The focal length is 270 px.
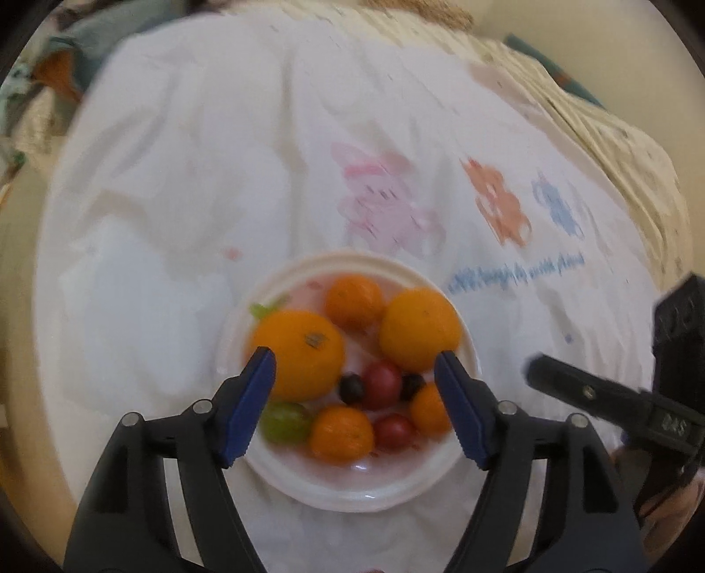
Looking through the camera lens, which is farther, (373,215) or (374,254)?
(373,215)

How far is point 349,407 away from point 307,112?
31.6 cm

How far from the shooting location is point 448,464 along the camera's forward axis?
15.8 cm

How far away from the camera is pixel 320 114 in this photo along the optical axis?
28.9 cm

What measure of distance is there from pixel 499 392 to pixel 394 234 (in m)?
0.180

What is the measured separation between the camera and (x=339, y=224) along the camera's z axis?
241mm

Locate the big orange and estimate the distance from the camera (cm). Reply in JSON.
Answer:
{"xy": [298, 348], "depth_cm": 14.7}

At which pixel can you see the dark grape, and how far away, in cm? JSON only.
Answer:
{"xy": [351, 388], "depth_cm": 16.7}

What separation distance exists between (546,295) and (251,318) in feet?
1.046

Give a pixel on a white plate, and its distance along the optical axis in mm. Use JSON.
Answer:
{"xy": [353, 493], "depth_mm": 141}

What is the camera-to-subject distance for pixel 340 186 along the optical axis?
259 mm

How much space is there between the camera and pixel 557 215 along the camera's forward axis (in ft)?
1.097

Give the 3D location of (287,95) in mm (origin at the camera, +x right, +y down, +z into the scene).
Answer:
(-86, -242, 283)

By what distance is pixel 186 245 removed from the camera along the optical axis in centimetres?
18.9

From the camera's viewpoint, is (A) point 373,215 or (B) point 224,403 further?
(A) point 373,215

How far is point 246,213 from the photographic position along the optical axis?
215 millimetres

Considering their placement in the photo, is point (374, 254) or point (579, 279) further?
point (579, 279)

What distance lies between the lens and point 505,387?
20.9 centimetres

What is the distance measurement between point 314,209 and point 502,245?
215mm

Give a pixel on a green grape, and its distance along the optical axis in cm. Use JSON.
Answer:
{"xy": [283, 422], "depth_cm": 14.6}

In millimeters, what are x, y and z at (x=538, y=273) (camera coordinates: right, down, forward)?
(229, -11, 282)
